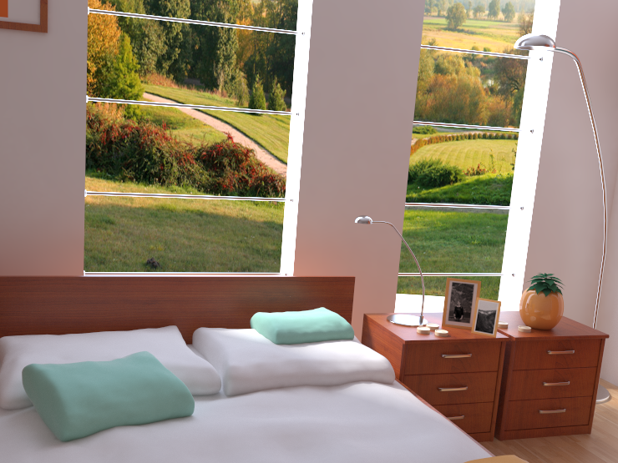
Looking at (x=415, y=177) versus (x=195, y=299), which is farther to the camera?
(x=415, y=177)

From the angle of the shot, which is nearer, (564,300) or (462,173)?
(564,300)

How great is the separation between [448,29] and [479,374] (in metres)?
3.16

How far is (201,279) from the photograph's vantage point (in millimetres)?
2864

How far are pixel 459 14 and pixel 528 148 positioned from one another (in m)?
1.96

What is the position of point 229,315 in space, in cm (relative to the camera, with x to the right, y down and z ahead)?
(-32, 34, 292)

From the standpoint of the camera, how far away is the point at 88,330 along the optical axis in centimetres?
275

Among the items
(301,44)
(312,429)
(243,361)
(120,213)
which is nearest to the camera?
(312,429)

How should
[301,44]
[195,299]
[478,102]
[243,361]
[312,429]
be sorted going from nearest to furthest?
[312,429]
[243,361]
[195,299]
[301,44]
[478,102]

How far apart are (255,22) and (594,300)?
9.35 feet

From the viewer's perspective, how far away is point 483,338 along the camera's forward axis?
279 centimetres

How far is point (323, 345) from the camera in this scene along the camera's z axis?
263cm

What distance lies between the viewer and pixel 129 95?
491cm

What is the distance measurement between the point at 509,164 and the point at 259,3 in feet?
6.91

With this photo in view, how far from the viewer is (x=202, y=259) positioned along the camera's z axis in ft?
17.2

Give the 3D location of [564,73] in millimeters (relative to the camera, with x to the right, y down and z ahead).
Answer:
(1194, -737, 3544)

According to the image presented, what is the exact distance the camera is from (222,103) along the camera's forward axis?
5124mm

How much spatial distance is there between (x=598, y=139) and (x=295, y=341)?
1.74 meters

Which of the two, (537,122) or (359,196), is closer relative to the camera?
(359,196)

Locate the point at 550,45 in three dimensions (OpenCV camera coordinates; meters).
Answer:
(0.95, -0.73, 2.99)

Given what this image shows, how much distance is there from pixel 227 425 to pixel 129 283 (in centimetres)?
91

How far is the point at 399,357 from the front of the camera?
2.71m

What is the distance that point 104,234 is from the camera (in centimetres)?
499
